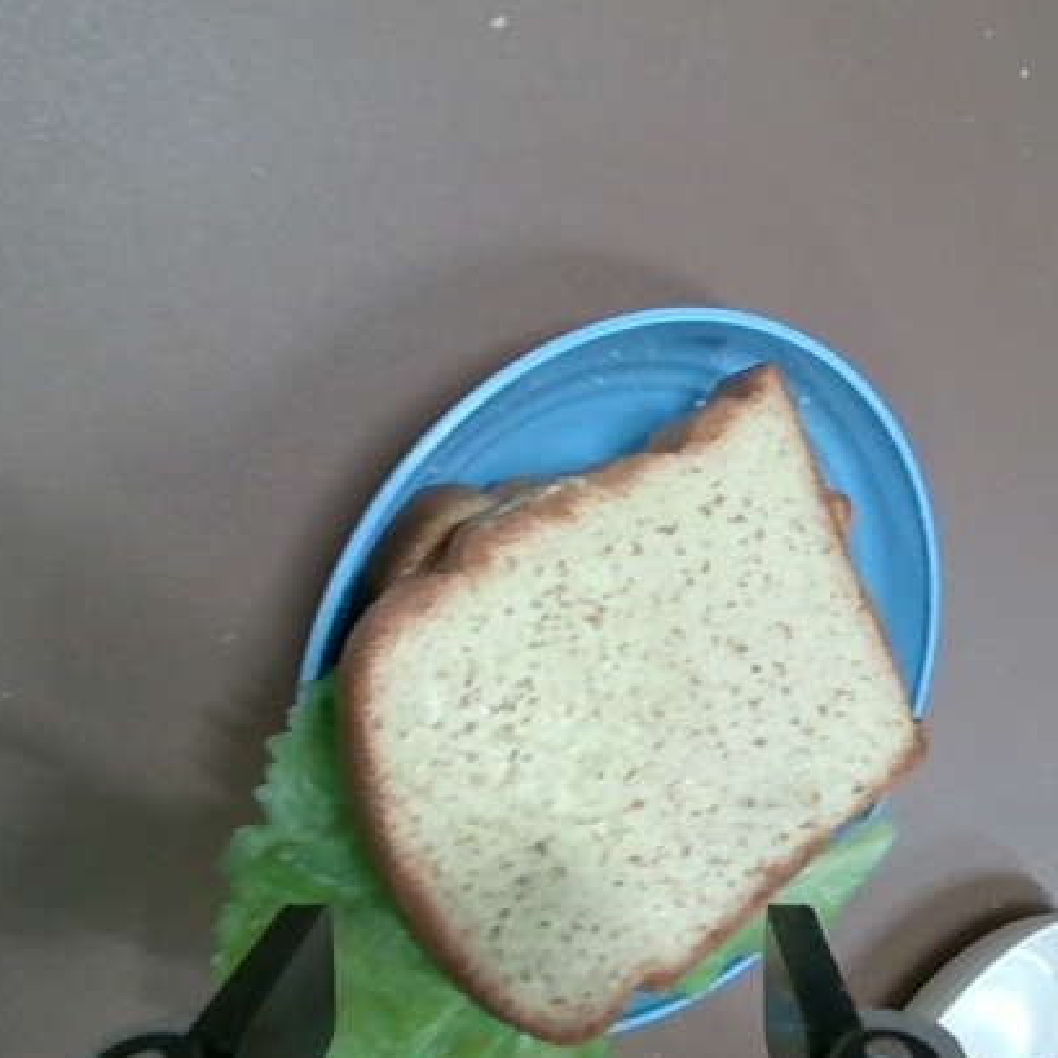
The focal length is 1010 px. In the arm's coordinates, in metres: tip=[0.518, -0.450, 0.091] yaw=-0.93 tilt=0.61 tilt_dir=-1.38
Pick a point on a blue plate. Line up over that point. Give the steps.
Blue plate: pixel (578, 402)
Where the gripper would land: (444, 823)
Error right in the image ~ 0.060 m
Error up in the image ~ 0.070 m
Image right, in the arm's axes = (cos(yaw), sin(yaw)) = (cos(-0.93), sin(-0.93)) = (0.598, -0.802)
Image up, in the arm's axes = (-sin(yaw), cos(yaw)) = (0.802, 0.598)
Move = error right * image right + error up * image up = 0.060 * (0.598, -0.802) + 0.070 * (0.802, 0.598) = (0.092, -0.006) m
New position = tip + move = (0.518, -0.450) + (0.092, -0.006) = (0.610, -0.456) m
Distance to move = sqrt(0.092**2 + (-0.006)**2) = 0.092 m
Already lined up (within 0.02 m)? 0.092 >= 0.02, so no
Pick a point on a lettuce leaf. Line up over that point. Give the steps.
Lettuce leaf: pixel (410, 1036)
Where the gripper would land: (444, 823)
Error right in the image ~ -0.012 m
Error up in the image ~ -0.048 m
Image right, in the arm's axes = (cos(yaw), sin(yaw)) = (cos(-0.93), sin(-0.93)) = (0.598, -0.802)
Image up, in the arm's axes = (-sin(yaw), cos(yaw)) = (0.802, 0.598)
Move = error right * image right + error up * image up = -0.012 * (0.598, -0.802) + (-0.048) * (0.802, 0.598) = (-0.046, -0.019) m
New position = tip + move = (0.518, -0.450) + (-0.046, -0.019) = (0.472, -0.469) m
Distance to move = sqrt((-0.046)**2 + (-0.019)**2) = 0.050 m
Already lined up (within 0.02 m)? 0.050 >= 0.02, so no
